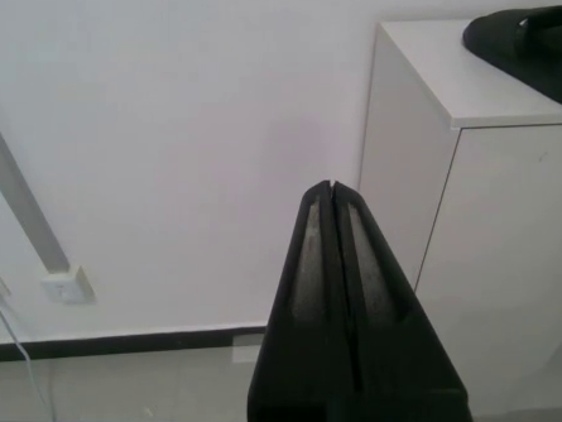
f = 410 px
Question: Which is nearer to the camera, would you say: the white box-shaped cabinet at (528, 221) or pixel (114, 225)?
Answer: the white box-shaped cabinet at (528, 221)

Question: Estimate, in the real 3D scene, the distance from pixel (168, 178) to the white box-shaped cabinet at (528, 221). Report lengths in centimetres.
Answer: 52 centimetres

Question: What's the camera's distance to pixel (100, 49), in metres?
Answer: 0.55 metres

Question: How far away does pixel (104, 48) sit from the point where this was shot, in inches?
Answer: 22 inches

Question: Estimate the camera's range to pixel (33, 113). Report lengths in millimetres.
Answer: 603 millimetres

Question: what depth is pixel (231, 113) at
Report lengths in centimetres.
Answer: 62 centimetres

